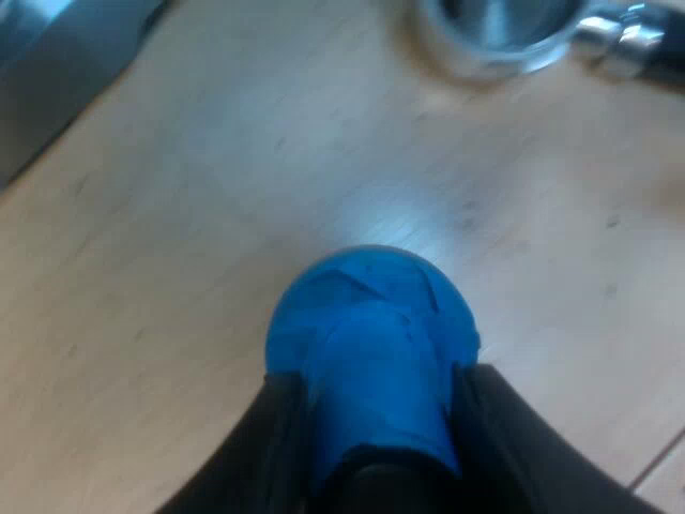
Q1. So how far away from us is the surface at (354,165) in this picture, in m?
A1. It's about 0.236m away.

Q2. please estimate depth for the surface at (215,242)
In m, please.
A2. Maybe 0.231m.

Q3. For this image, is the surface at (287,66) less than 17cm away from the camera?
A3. No

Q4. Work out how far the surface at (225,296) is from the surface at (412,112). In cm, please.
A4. Looks like 9.5cm.

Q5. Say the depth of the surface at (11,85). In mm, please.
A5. Estimated at 176mm.

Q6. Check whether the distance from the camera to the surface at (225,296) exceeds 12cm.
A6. Yes

